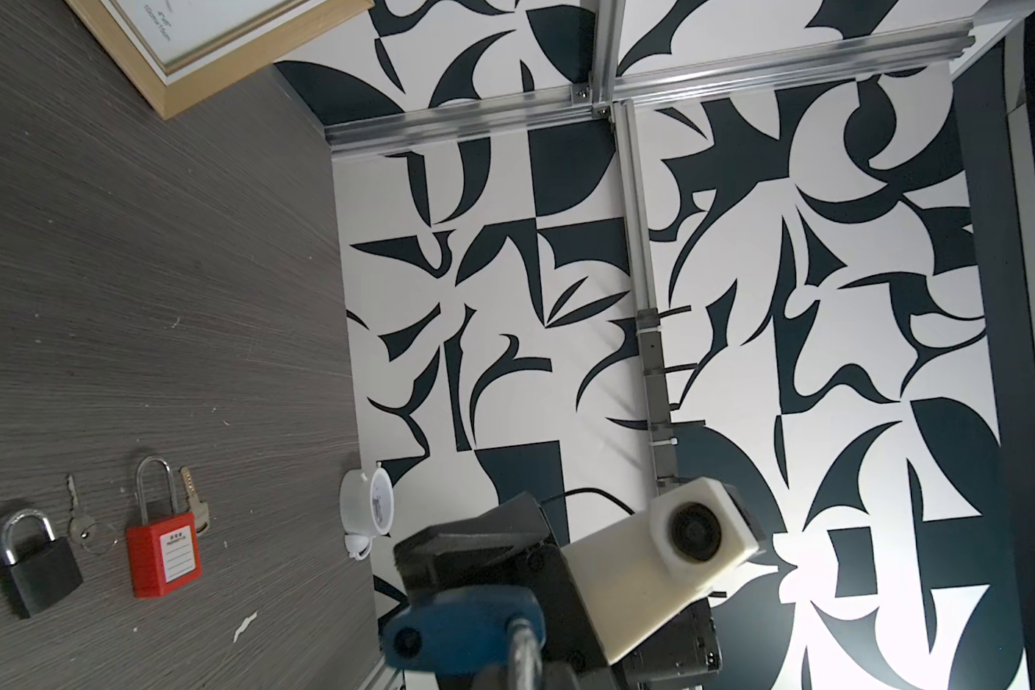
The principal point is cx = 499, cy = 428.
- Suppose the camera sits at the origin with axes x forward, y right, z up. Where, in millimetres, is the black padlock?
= [265, -256, -81]
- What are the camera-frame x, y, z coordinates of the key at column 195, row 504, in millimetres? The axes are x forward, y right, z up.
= [389, -256, -67]
